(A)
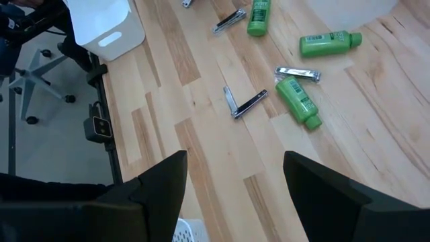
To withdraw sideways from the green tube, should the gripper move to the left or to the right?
left
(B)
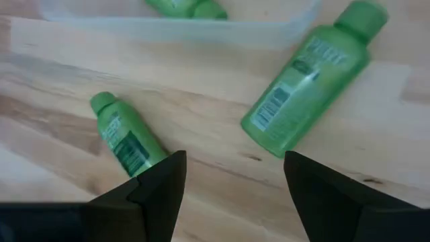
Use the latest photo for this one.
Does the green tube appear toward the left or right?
left
